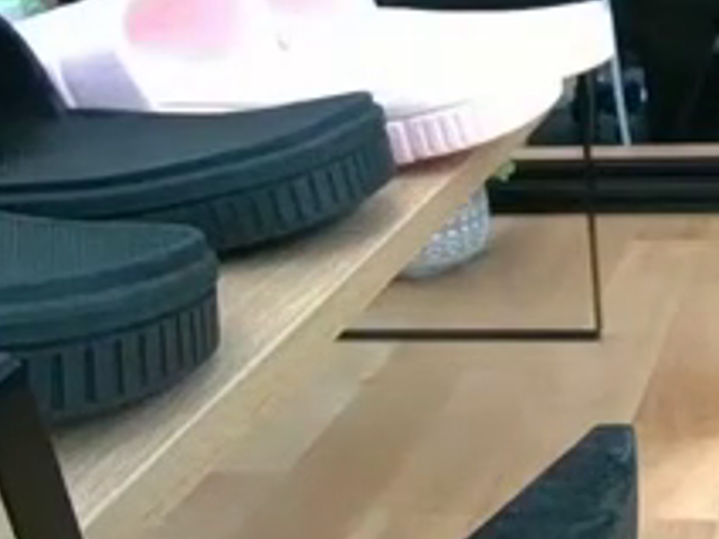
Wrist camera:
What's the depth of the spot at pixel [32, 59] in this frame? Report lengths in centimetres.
~35.6cm

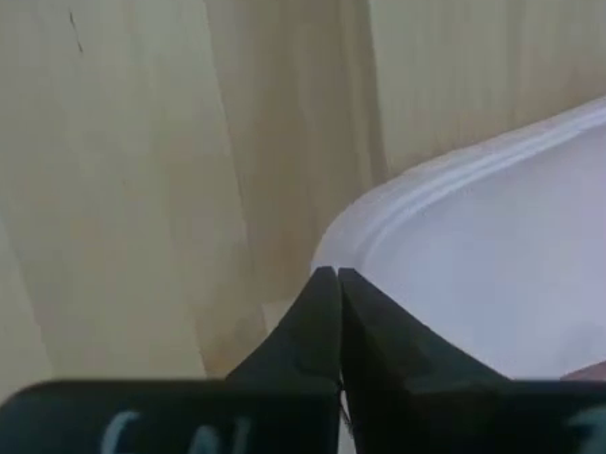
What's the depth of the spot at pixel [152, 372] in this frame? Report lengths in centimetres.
~29.7cm

